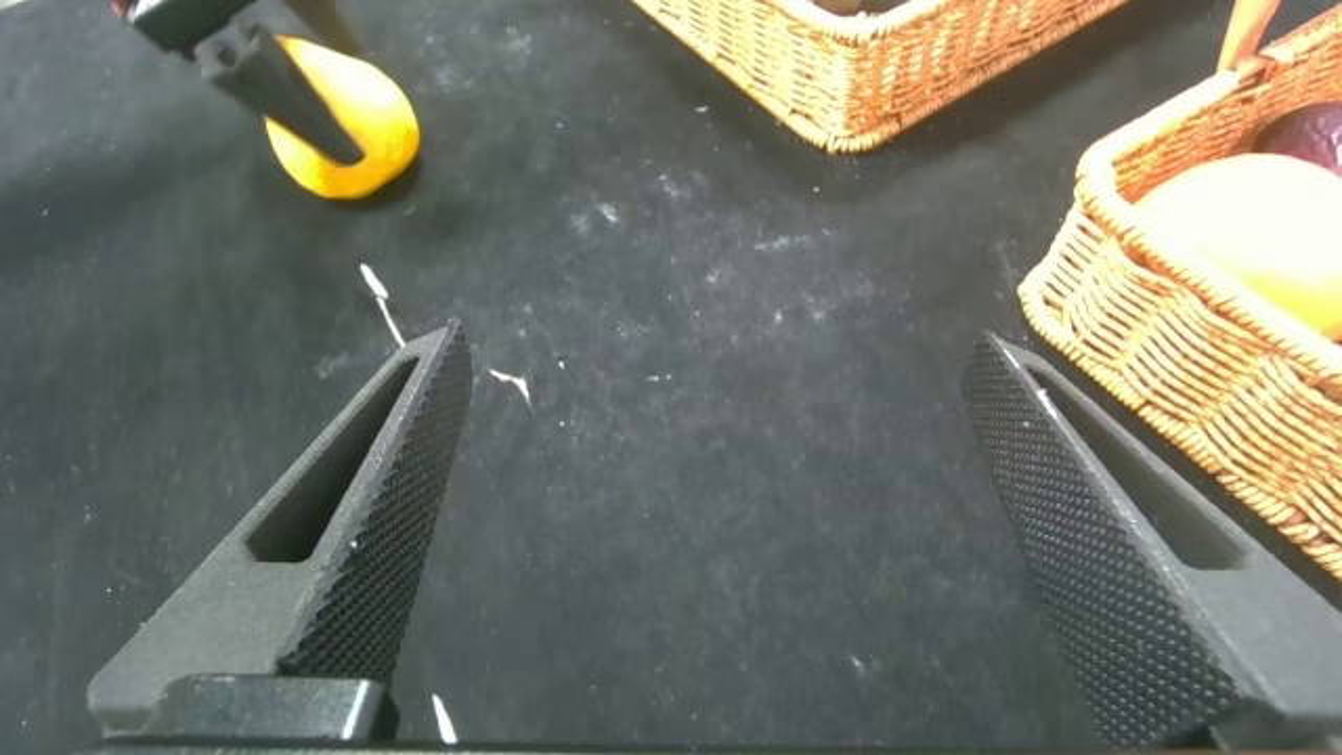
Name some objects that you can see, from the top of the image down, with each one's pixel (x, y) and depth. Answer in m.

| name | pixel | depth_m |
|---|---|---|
| wicker basket | [846, 84] | 0.324 |
| yellow fruit | [376, 114] | 0.346 |
| yellow fruit | [1273, 223] | 0.204 |
| wicker basket | [1244, 389] | 0.213 |

